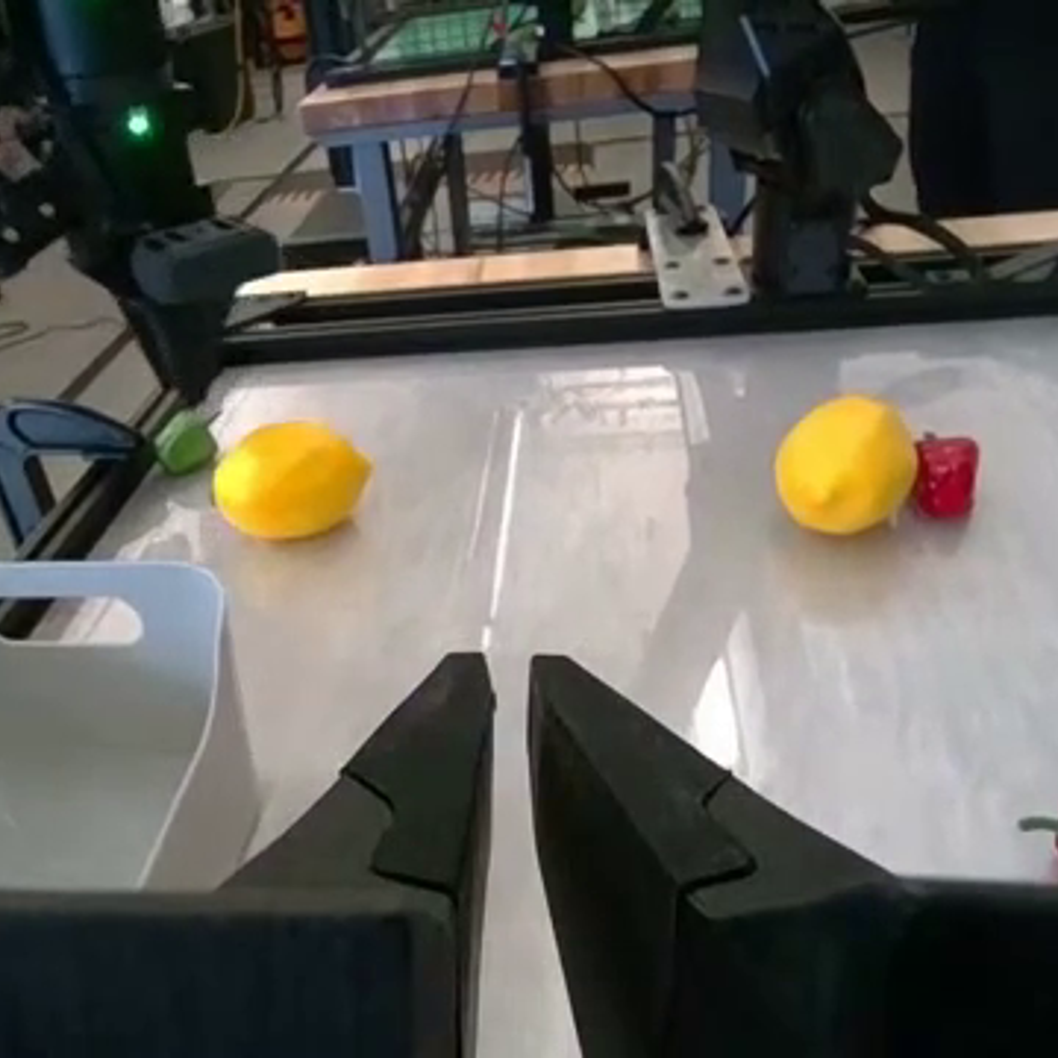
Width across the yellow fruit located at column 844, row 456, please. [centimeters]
Somewhere near 5.2 cm.
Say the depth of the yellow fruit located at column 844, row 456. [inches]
It's roughly 14.3 in from the lens.
